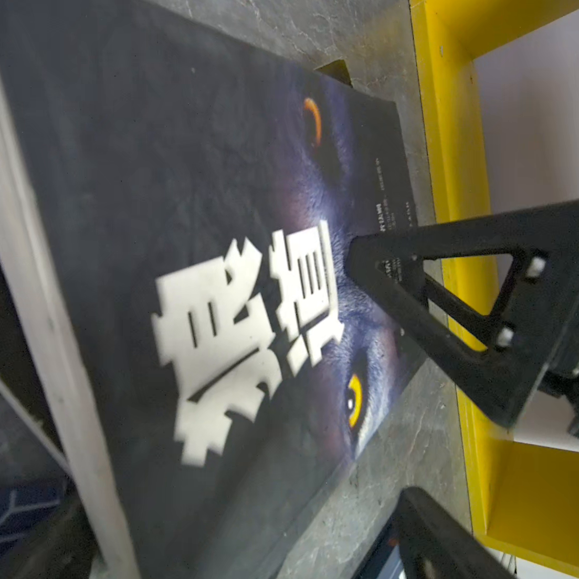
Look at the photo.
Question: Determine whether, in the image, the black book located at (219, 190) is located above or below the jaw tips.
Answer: above

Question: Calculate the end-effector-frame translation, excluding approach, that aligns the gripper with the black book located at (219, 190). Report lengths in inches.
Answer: 0.1 inches to the left / 2.8 inches up

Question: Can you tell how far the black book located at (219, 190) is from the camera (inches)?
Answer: 3.7 inches

